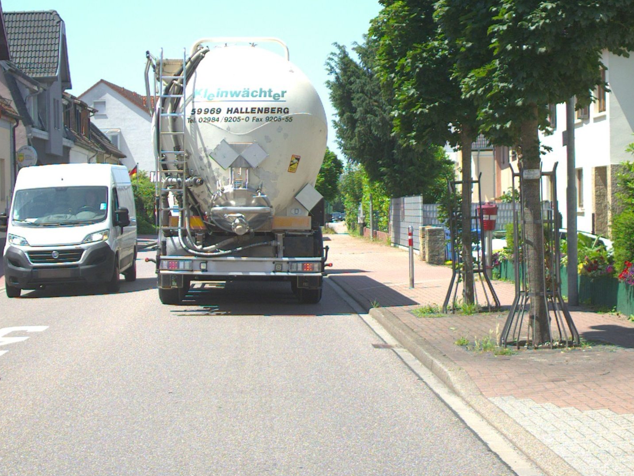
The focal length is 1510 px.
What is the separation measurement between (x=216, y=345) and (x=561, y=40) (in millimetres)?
5435

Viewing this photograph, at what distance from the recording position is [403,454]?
9343 millimetres

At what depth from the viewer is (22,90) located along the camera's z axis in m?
54.6

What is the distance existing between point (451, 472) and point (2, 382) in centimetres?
567

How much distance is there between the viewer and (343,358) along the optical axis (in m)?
15.1

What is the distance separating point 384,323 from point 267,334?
2.31 meters

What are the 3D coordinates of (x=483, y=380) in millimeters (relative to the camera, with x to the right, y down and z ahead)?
(1353, 1150, 12376)

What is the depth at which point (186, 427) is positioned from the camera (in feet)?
34.1

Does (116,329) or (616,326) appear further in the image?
(116,329)

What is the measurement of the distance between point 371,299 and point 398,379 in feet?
35.9

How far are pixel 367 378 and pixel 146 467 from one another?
4.72 m

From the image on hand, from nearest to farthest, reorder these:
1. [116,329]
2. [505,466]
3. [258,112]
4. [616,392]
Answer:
[505,466] < [616,392] < [116,329] < [258,112]

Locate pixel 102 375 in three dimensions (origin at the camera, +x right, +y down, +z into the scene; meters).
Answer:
(-1.91, 1.22, 13.47)

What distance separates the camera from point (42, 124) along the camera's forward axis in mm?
54507

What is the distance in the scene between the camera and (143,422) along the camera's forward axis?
10522 mm

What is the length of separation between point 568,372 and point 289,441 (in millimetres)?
3788

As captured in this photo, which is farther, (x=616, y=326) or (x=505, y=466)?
(x=616, y=326)

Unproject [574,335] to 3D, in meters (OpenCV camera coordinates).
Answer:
(2.59, 0.98, 15.34)

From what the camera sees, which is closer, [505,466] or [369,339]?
[505,466]

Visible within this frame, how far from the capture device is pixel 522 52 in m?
13.6

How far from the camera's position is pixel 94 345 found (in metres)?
16.5

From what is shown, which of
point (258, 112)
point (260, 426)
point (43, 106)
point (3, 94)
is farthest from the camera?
point (43, 106)

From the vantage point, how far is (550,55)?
13.3m
